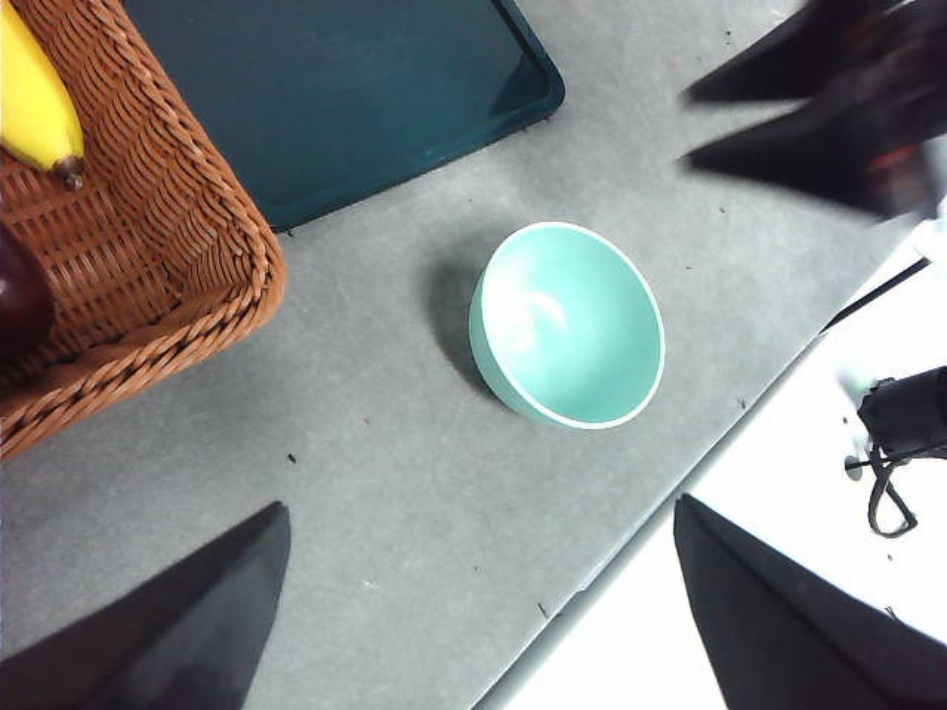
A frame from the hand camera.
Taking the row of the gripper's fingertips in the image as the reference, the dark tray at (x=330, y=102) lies above it.
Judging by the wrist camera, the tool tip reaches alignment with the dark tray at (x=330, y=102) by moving up.
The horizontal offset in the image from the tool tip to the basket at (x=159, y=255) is 15.6 centimetres to the left.
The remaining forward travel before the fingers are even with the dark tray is 32.2 centimetres.
